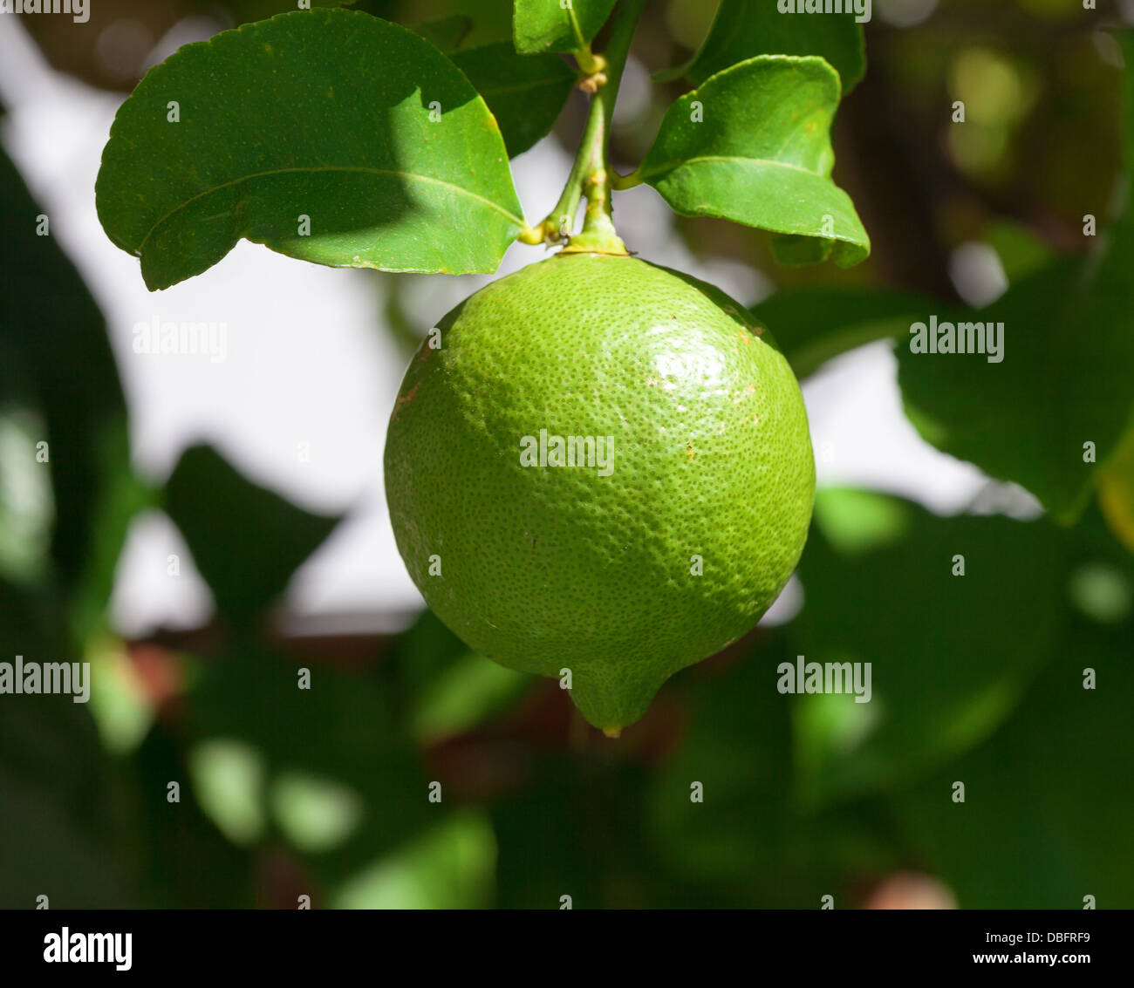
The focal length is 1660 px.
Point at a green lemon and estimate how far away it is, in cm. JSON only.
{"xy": [600, 475], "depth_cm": 25.9}
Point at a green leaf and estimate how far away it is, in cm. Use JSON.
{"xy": [310, 153], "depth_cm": 25.6}
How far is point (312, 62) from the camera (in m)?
0.254
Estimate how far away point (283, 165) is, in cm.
25.5
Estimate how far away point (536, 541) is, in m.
0.259
